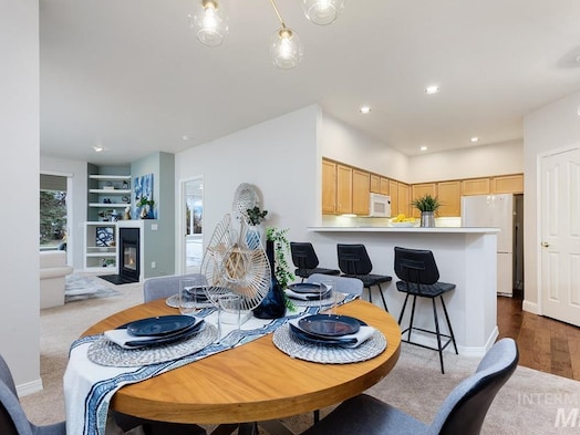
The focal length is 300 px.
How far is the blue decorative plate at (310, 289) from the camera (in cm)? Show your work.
Edge pixels: (287, 287), (327, 288)
True size ≈ 22.0 cm
Size in pixels = sqrt((327 - 287)^2 + (288 - 287)^2) = 40 px
Depth = focal length * true size / size in pixels = 300 * 22.0 / 40 = 165.0 cm
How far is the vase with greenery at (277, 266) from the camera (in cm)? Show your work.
Edge pixels: (284, 230), (269, 319)
True size ≈ 37.8 cm
Size in pixels = sqrt((284 - 269)^2 + (319 - 230)^2) = 90 px
Depth = focal length * true size / size in pixels = 300 * 37.8 / 90 = 126.0 cm
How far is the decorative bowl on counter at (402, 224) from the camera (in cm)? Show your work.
Edge pixels: (389, 224), (418, 224)
True size ≈ 35.9 cm
Size in pixels = 418 - 389 = 29 px
Depth = focal length * true size / size in pixels = 300 * 35.9 / 29 = 371.4 cm
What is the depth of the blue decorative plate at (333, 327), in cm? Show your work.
Edge pixels: (296, 324), (361, 326)
True size ≈ 22.7 cm
Size in pixels = sqrt((361 - 296)^2 + (326 - 324)^2) = 65 px
Depth = focal length * true size / size in pixels = 300 * 22.7 / 65 = 104.8 cm
